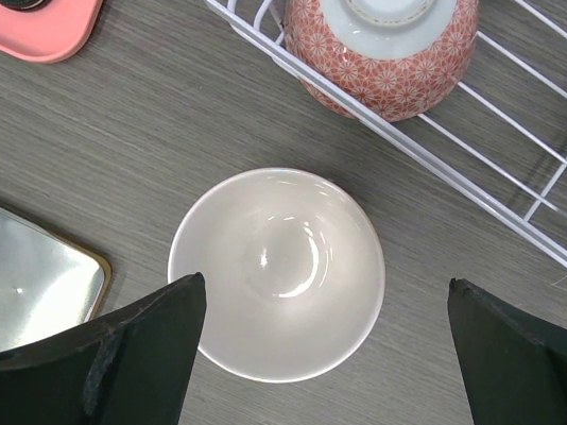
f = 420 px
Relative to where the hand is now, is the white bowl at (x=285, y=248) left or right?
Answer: left
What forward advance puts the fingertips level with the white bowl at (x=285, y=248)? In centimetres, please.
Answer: approximately 8.9 centimetres
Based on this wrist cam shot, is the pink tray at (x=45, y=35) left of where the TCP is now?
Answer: yes
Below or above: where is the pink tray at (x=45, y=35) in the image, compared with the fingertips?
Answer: above
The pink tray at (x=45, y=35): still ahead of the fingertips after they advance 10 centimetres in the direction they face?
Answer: yes
